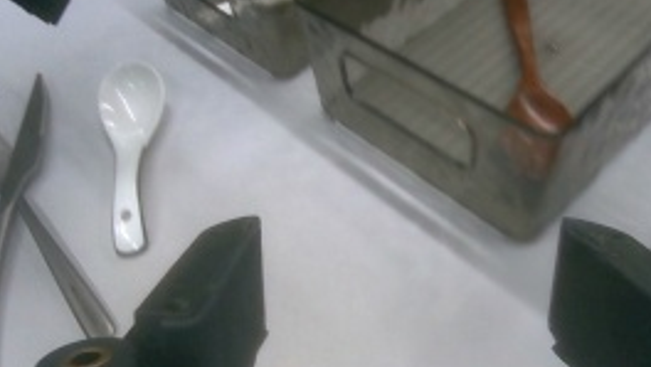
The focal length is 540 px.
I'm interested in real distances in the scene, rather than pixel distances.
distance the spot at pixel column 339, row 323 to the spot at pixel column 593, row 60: 220 mm.
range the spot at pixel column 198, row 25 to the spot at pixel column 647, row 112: 299 mm.
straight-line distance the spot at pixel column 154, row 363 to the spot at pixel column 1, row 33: 461 mm.
